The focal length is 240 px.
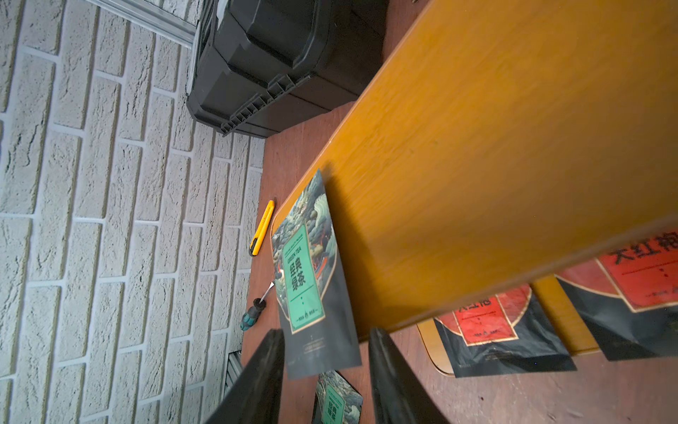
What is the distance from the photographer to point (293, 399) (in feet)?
1.289

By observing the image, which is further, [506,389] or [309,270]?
[506,389]

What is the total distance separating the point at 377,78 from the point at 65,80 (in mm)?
644

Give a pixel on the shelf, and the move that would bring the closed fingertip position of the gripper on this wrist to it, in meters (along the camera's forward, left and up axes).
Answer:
(476, 147), offset (-0.018, -0.048, 0.069)

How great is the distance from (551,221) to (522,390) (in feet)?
0.584

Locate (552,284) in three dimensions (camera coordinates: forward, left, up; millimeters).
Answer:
(153, -146, -46)

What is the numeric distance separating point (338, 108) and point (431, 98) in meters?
0.305

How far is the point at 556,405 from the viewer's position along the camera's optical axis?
15.4 centimetres

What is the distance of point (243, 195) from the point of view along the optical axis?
66.9cm

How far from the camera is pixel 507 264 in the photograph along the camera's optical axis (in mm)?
67

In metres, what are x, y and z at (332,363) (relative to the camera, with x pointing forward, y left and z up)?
(0.102, -0.002, -0.062)

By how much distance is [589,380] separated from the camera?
14.4 cm

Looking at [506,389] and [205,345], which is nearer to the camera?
[506,389]

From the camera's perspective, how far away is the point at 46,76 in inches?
17.22

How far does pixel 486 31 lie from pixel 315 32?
0.657 ft

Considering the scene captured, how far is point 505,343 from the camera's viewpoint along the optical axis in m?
0.166

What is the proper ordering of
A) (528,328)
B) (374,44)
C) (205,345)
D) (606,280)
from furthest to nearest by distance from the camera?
(205,345) > (374,44) > (528,328) > (606,280)

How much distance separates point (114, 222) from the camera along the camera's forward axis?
1.655 ft

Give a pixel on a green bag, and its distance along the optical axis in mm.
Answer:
(304,278), 127 mm
